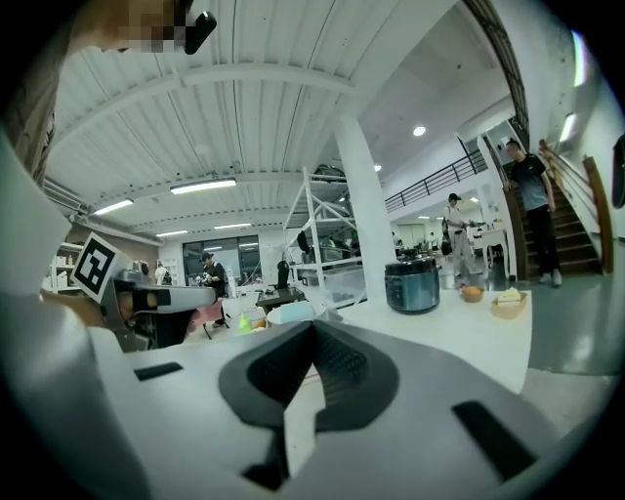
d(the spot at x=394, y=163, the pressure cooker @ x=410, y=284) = 27ft.
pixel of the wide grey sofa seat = Not found.
